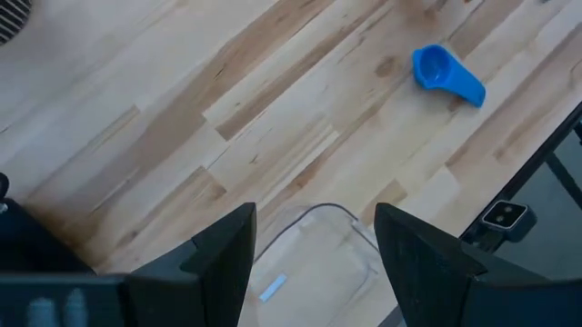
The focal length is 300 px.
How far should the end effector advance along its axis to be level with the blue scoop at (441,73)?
about 31.5 centimeters
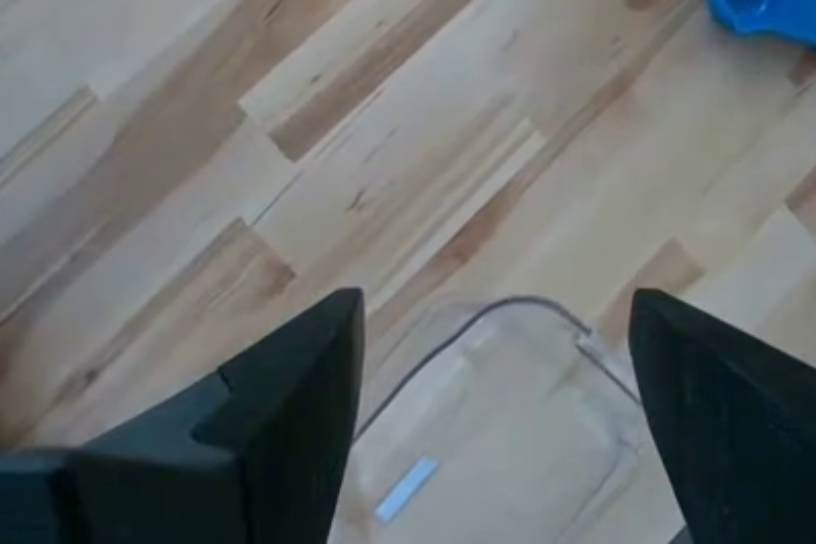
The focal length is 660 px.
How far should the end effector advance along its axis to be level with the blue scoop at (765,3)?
about 31.3 centimeters
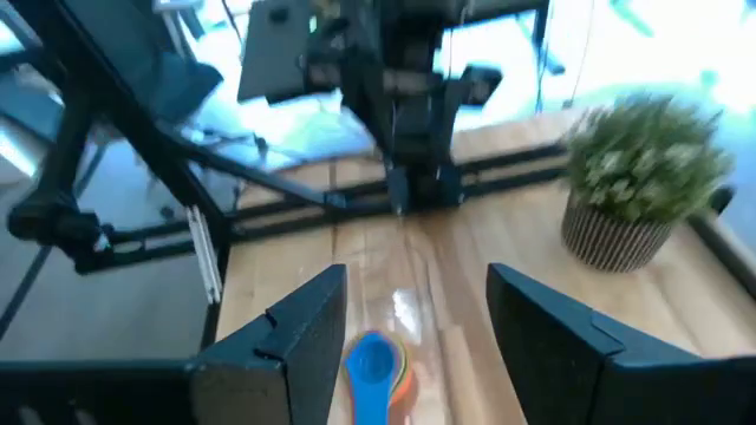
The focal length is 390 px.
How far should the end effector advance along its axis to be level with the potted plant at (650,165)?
about 29.1 centimeters
